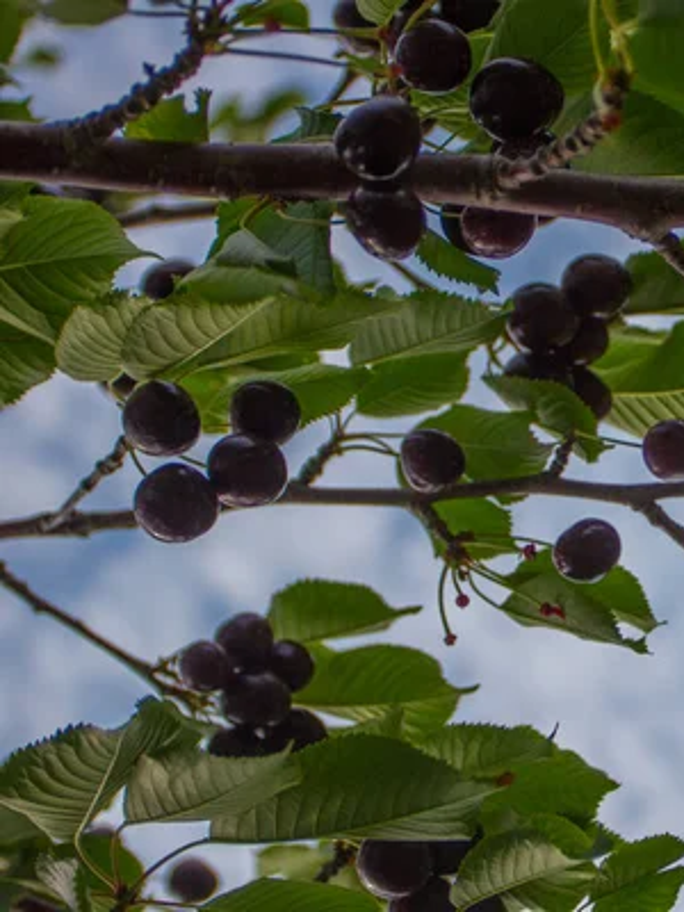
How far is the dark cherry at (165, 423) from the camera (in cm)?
83.0
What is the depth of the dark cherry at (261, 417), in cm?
85.2
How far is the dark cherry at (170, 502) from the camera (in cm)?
83.7
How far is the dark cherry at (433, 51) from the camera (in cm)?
81.1
